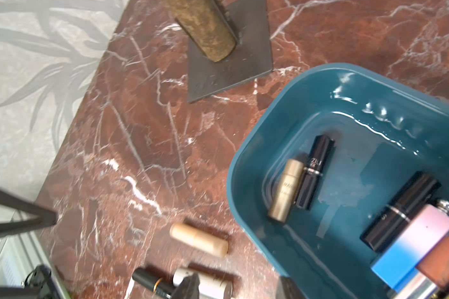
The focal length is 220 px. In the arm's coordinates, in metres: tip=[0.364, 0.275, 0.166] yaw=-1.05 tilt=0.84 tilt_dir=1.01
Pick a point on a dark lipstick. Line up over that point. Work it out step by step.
Dark lipstick: at (316, 172)
Where the gripper would land: (303, 251)
Error right in the picture ≈ 0.020 m
Error up in the picture ≈ 0.073 m
Picture right, in the arm's axes = (cos(yaw), sin(yaw)) = (cos(-1.05), sin(-1.05)) = (0.498, -0.867)
Picture up, in the arm's axes = (-sin(yaw), cos(yaw)) = (0.867, 0.498)
Move = error right × picture right + error up × picture up = 0.020 × (0.498, -0.867) + 0.073 × (0.867, 0.498) = (0.073, 0.019) m
Goal = tip + move = (0.364, 0.275) + (0.073, 0.019) = (0.437, 0.294) m
Distance to move = √(0.073² + 0.019²) = 0.075 m
Already lined up (within 0.02 m)? 0.075 ≥ 0.02, so no
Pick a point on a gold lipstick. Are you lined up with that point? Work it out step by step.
Gold lipstick: at (286, 190)
Where the gripper would land: (303, 251)
Error right in the picture ≈ -0.012 m
Error up in the picture ≈ 0.058 m
Picture right, in the arm's axes = (cos(yaw), sin(yaw)) = (cos(-1.05), sin(-1.05)) = (0.498, -0.867)
Picture up, in the arm's axes = (-sin(yaw), cos(yaw)) = (0.867, 0.498)
Move = error right × picture right + error up × picture up = -0.012 × (0.498, -0.867) + 0.058 × (0.867, 0.498) = (0.044, 0.039) m
Goal = tip + move = (0.364, 0.275) + (0.044, 0.039) = (0.408, 0.314) m
Distance to move = √(0.044² + 0.039²) = 0.059 m
Lined up (within 0.02 m)? 0.059 ≥ 0.02, so no
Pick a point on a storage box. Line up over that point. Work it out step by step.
Storage box: at (235, 182)
Where the gripper would land: (303, 251)
Error right in the picture ≈ -0.054 m
Error up in the picture ≈ 0.063 m
Picture right, in the arm's axes = (cos(yaw), sin(yaw)) = (cos(-1.05), sin(-1.05)) = (0.498, -0.867)
Picture up, in the arm's axes = (-sin(yaw), cos(yaw)) = (0.867, 0.498)
Move = error right × picture right + error up × picture up = -0.054 × (0.498, -0.867) + 0.063 × (0.867, 0.498) = (0.028, 0.078) m
Goal = tip + move = (0.364, 0.275) + (0.028, 0.078) = (0.392, 0.353) m
Distance to move = √(0.028² + 0.078²) = 0.083 m
Already lined up (within 0.02 m)? 0.083 ≥ 0.02, so no
